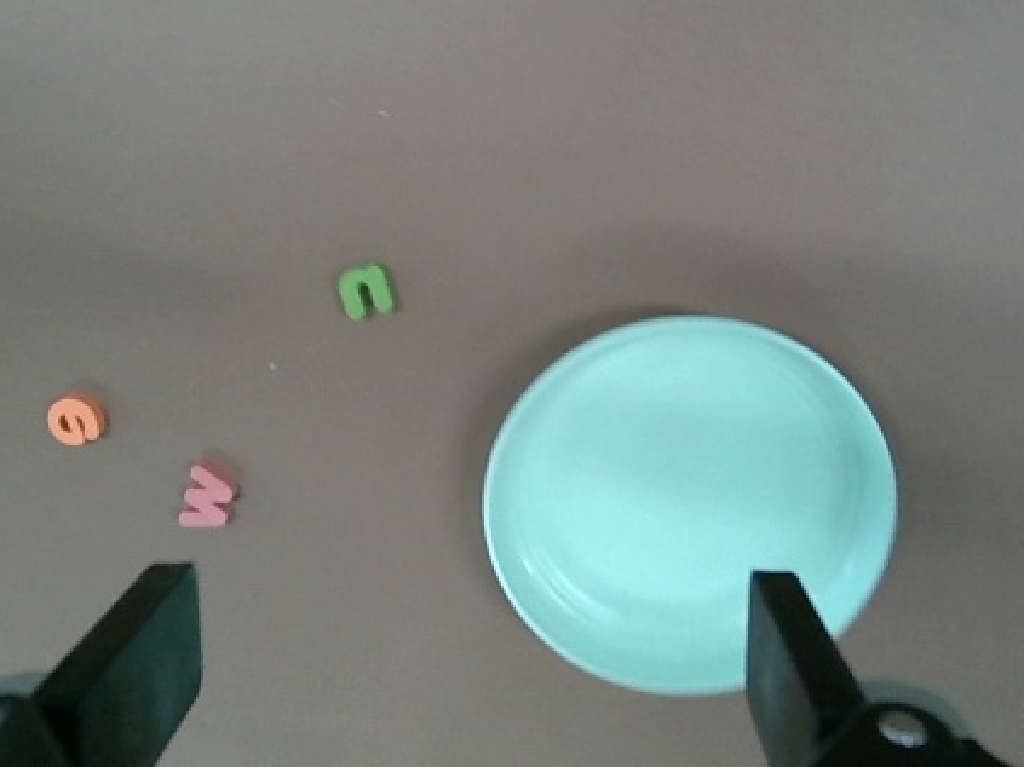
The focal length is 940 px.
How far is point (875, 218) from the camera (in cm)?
44.2
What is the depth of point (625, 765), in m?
0.513
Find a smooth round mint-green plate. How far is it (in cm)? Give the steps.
Pixel: (691, 453)
Edge pixels: (509, 599), (866, 404)
Span in pixels = sqrt((866 - 509)^2 + (599 - 404)^2) = 407 px
Physical span: about 20.1 cm
Distance = focal length * physical span / span in pixels = 940 * 20.1 / 407 = 46.4 cm
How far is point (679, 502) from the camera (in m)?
0.471
